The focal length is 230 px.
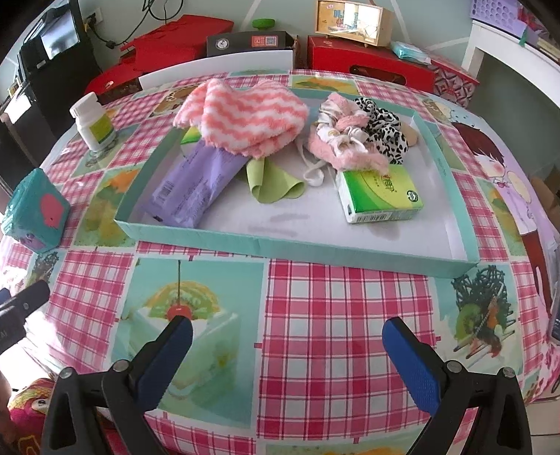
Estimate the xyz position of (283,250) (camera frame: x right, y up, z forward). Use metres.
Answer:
(0.002, -0.014, 0.144)

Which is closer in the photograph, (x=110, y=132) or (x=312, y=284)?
(x=312, y=284)

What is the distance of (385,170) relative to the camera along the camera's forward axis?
15.4cm

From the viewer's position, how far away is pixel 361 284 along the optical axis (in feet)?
0.474

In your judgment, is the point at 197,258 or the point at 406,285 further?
the point at 197,258

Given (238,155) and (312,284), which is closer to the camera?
(312,284)

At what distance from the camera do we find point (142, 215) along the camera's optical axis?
0.182m

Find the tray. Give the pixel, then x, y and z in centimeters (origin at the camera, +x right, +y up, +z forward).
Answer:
(281, 245), at (0.1, -1.1, 14.0)

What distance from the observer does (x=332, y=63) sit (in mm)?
423

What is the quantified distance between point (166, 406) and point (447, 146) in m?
0.412

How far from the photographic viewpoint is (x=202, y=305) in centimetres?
14.1

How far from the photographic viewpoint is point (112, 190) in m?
0.216

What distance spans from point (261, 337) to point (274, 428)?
60 mm

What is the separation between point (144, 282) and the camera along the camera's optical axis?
0.153 meters

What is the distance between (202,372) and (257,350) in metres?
0.039

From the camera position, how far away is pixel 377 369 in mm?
111

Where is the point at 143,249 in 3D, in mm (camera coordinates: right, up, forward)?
(-118, -16, 171)

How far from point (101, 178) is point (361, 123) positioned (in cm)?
31.6
